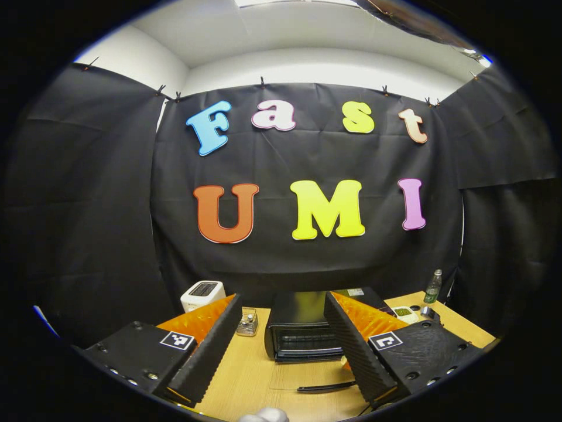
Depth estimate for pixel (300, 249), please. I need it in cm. Roughly 78.9 centimetres from the viewpoint.
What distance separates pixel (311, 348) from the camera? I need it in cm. Depth: 39.2 centimetres.
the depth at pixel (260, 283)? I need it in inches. Around 30.8 inches.
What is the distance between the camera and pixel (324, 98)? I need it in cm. I'd say 86.3 centimetres.
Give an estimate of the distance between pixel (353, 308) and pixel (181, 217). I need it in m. Around 0.868 metres, point to point.
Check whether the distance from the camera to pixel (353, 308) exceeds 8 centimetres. yes
